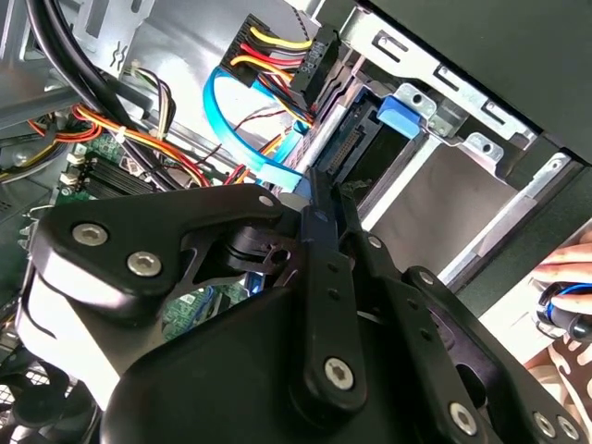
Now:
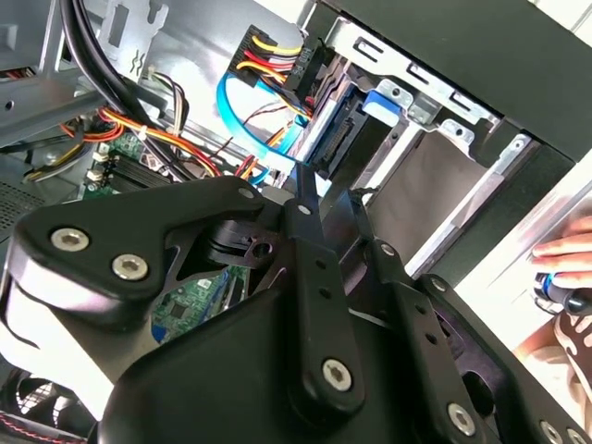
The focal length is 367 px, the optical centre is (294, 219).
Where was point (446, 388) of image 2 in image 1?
on the gripper
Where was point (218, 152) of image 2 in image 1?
[207, 158]
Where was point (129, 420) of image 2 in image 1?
on the gripper
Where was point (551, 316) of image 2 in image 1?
[552, 341]
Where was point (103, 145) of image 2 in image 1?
[79, 146]
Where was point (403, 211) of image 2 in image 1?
[407, 229]
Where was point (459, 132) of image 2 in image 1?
[486, 148]
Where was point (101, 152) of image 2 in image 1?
[77, 153]
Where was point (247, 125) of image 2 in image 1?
[239, 130]
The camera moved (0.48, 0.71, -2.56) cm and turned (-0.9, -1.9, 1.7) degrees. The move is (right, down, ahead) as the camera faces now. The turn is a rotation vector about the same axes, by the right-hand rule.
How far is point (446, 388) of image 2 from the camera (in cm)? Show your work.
Match in image 1: it moves with the camera, so can't triangulate
Depth by eye: about 7.1 cm
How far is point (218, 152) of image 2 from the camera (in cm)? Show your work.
Match in image 1: (207, 158)
Lens distortion: small
Corrected for the turn = (207, 158) rotated by (0.9, 1.9, -1.7) degrees = (218, 155)
Shift in y = 155 - 152 = 3 px, too small to triangulate
Depth by eye: about 34.4 cm
